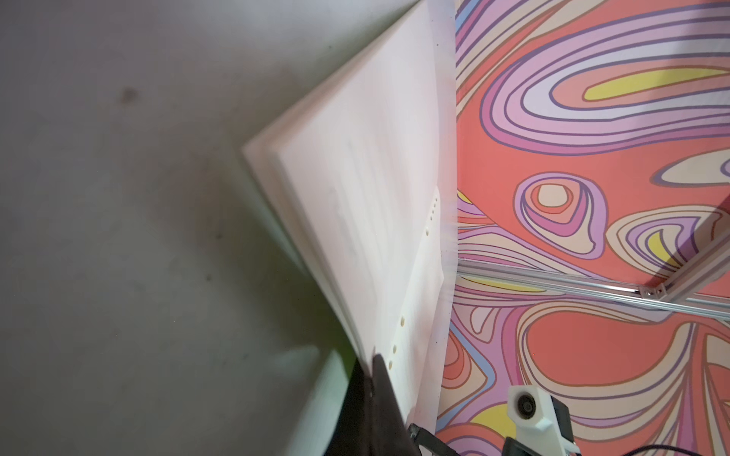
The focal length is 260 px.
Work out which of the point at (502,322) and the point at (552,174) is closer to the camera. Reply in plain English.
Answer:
The point at (552,174) sits closer.
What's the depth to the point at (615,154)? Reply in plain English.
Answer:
I'd say 16.2 in.
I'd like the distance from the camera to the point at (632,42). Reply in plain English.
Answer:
Depth: 12.3 in.
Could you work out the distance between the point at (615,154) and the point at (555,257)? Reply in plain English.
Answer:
Just about 11.1 in.
